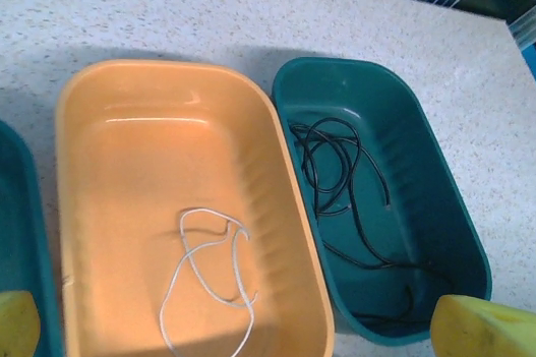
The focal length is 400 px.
(1) Suppose the teal bin located at [452, 222] moved straight down the image without any sideways drift. Would it end up in the left half of the frame?
1: no 2: yes
Solution: 1
(2) Which vertical rule-of-thirds line is the teal bin located at [452, 222] farther from: left or right?
1: right 2: left
Solution: 2
(3) If the orange bin located at [107, 130] swapped spots with whatever lies at the centre of the frame, would the orange bin located at [107, 130] head left or right?
1: left 2: right
Solution: 2
